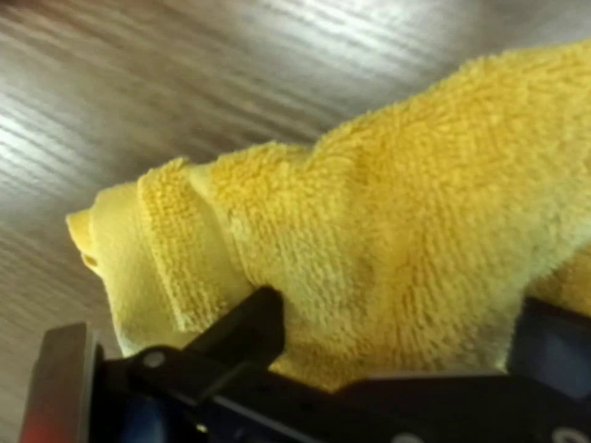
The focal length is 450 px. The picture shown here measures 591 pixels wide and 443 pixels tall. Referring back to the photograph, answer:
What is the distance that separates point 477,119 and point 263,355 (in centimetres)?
8.4

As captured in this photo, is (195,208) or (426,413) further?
(195,208)

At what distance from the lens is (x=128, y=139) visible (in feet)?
0.535

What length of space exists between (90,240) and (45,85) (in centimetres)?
6.7

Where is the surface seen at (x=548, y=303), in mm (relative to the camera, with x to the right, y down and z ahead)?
(67, 22, 118)

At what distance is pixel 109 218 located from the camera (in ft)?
0.450

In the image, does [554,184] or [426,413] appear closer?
[426,413]

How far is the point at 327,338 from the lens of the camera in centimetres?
13.3

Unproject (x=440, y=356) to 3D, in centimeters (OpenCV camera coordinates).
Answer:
(4.0, 3.7, 12.2)

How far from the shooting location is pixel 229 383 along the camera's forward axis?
0.286 feet

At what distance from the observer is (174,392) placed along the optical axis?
0.089m

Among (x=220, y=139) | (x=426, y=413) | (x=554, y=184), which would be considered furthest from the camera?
(x=220, y=139)

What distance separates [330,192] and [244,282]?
0.130 feet

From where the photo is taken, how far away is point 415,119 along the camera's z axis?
4.62 inches

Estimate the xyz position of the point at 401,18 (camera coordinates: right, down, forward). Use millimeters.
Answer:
(33, -64, 141)

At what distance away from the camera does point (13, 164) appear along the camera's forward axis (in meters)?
0.174

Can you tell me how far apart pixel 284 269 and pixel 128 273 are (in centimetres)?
4.7

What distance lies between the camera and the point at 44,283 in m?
0.177

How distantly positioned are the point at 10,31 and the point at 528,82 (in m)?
0.172

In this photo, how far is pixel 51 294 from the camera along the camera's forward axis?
0.580ft

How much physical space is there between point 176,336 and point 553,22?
145 mm

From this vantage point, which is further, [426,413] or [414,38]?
[414,38]

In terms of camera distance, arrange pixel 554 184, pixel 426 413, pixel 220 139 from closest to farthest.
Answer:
1. pixel 426 413
2. pixel 554 184
3. pixel 220 139
